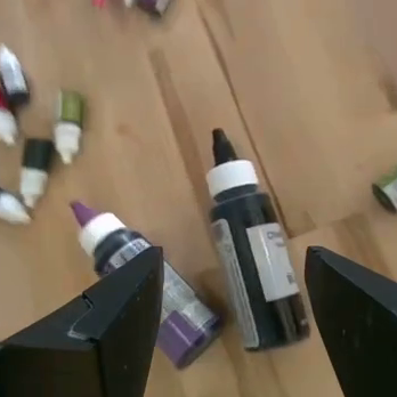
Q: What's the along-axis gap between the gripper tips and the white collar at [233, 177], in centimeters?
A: about 9.3cm
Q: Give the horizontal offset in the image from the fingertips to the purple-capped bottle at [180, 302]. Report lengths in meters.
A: 0.025m to the left
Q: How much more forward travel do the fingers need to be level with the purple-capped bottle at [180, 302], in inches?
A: about 3.0in
